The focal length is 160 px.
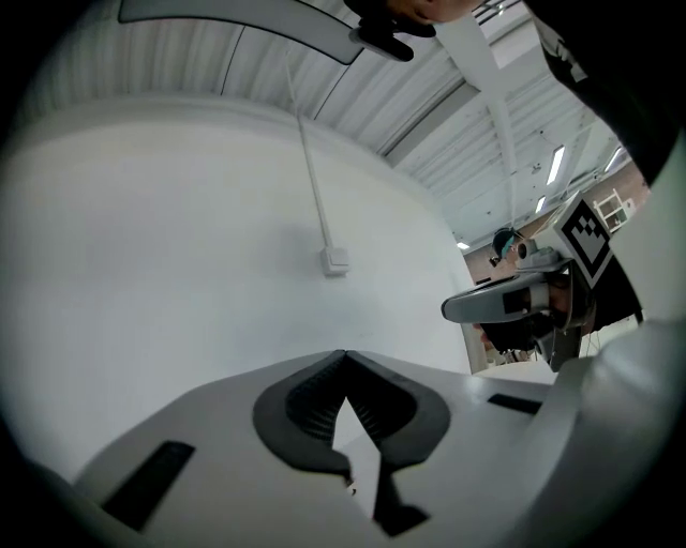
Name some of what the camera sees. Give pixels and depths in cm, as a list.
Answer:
- small switch box (338, 261): 50.0 cm

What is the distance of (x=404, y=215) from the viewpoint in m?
1.052

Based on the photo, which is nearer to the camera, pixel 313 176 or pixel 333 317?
pixel 333 317

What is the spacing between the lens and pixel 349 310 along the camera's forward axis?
1.674 feet

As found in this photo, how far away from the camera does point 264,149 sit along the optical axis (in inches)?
21.42

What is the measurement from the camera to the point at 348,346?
1.505 feet

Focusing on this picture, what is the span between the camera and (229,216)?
38.5 cm

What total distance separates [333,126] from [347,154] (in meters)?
0.381

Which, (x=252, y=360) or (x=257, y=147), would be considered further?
(x=257, y=147)

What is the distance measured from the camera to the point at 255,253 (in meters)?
0.399

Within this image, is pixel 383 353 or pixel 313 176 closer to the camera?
pixel 383 353

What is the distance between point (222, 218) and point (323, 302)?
14.71 inches

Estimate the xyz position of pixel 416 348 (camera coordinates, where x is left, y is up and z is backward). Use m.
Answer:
(-0.310, -0.330, -0.633)

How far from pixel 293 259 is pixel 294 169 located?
0.428m

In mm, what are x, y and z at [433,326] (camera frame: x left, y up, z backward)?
(-468, -288, -771)

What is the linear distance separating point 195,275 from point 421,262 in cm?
104.2

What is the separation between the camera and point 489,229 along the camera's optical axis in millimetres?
3199

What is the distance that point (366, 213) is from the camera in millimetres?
773
